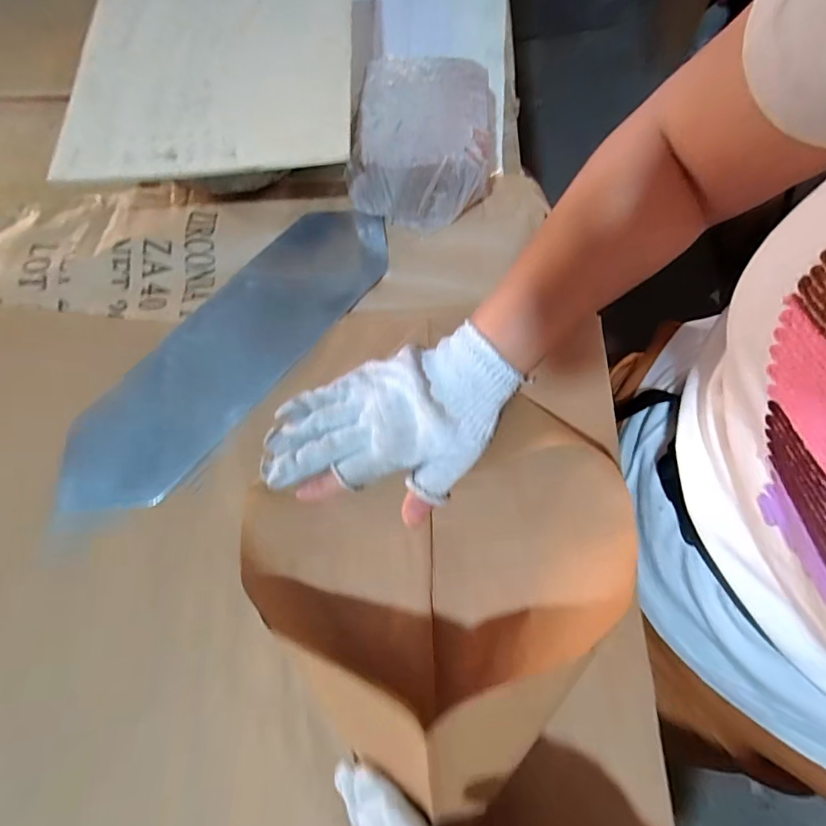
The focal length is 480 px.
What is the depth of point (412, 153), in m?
0.409
